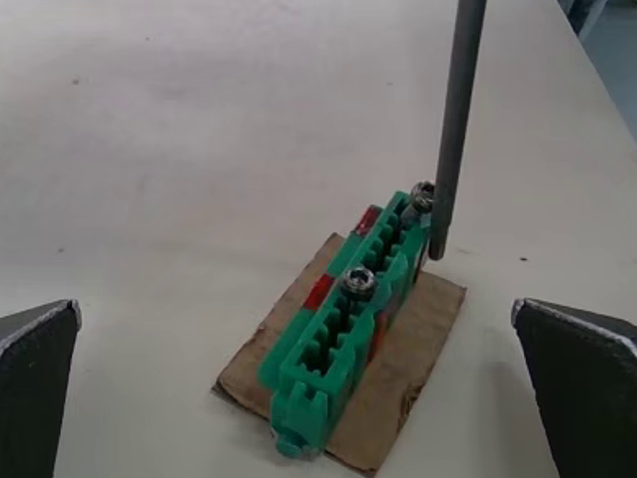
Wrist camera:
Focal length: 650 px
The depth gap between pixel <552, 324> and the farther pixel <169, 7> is 0.10 metres.
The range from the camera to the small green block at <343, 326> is 0.09 metres.
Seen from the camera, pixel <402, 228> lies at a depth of 0.11 metres.
